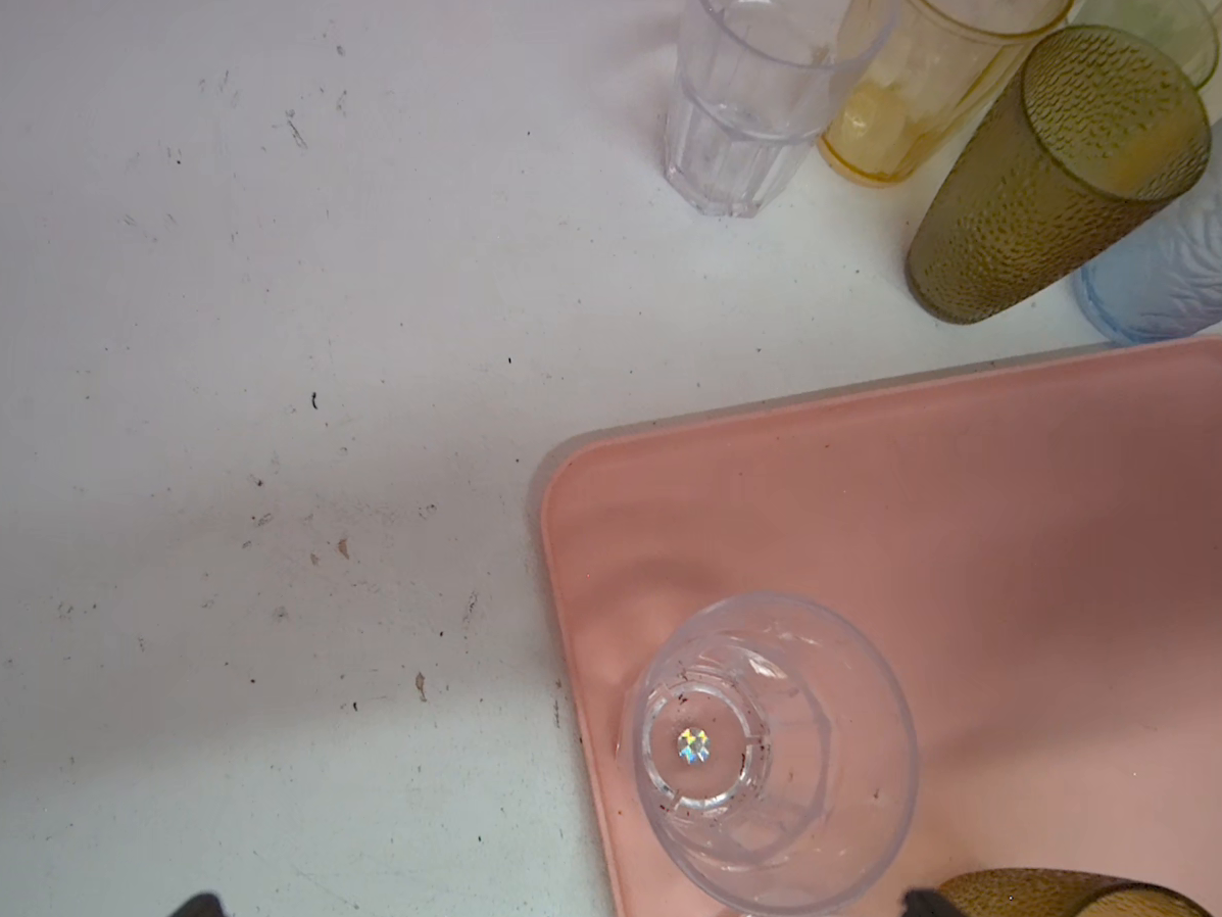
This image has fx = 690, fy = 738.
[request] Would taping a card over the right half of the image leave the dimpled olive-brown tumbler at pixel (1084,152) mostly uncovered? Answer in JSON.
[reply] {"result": "no"}
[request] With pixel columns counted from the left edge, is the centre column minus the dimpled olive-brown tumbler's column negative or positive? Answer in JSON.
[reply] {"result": "negative"}
